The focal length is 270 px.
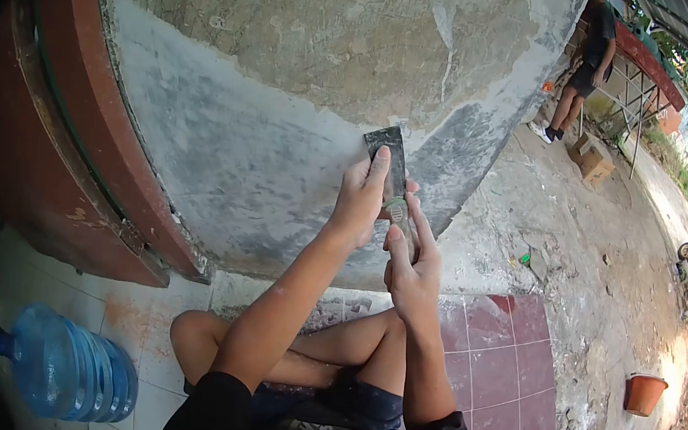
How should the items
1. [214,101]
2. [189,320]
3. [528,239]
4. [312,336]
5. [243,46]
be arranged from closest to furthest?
[243,46]
[214,101]
[189,320]
[312,336]
[528,239]

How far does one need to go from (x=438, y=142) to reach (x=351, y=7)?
20.9 cm

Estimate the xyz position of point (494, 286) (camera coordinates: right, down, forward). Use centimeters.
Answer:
(56.8, 26.8, 89.6)

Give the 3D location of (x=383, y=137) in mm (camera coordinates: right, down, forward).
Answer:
(50, -100, 336)

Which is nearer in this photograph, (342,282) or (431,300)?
(431,300)

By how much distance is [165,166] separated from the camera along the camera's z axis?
408 mm

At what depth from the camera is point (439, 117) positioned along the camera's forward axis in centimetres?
31.1

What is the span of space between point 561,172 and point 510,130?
1.729 metres

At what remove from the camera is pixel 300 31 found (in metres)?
0.237

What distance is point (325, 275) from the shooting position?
313mm

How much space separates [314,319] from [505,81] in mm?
727

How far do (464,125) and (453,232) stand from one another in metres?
0.775

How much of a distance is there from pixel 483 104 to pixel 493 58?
0.065 meters

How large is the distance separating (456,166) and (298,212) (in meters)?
0.287

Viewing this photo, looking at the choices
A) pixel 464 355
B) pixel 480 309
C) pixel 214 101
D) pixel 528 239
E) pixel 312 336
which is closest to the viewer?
pixel 214 101

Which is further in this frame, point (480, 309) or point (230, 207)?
point (480, 309)

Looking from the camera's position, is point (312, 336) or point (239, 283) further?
point (239, 283)

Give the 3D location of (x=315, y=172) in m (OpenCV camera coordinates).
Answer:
(-0.044, -0.065, 0.412)

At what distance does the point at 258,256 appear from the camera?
66.1 cm

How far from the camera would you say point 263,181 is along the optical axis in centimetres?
43.5

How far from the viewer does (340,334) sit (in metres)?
0.595

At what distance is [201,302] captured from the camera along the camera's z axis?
2.261 ft

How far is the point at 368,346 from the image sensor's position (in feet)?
1.824
